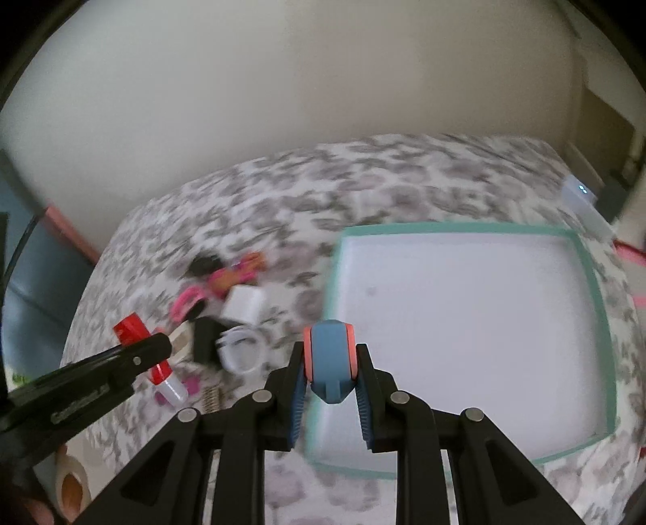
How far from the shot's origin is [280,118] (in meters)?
0.44

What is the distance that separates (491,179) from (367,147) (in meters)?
0.22

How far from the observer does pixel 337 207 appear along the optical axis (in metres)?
0.33

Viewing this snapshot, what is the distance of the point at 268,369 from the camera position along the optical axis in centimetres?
24.3

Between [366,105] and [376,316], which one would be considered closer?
[376,316]

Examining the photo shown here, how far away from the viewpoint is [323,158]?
0.41 meters

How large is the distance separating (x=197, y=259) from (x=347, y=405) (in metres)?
0.29

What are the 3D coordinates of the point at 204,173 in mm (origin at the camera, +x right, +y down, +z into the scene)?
(-341, -305, 575)

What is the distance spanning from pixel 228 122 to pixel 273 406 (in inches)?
23.69

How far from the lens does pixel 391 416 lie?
71mm

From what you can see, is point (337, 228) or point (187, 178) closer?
point (337, 228)

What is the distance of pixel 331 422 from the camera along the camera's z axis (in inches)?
7.77

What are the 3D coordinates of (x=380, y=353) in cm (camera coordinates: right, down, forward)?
(4.8, 6.3, 21.8)

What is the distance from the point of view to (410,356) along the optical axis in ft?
0.68

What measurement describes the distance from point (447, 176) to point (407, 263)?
173 millimetres

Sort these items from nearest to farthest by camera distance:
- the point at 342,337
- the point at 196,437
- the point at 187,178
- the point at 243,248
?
the point at 196,437, the point at 342,337, the point at 243,248, the point at 187,178

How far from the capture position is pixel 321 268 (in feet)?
0.95

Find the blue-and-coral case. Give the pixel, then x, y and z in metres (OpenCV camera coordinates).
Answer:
(329, 355), at (0.001, 0.030, 0.100)
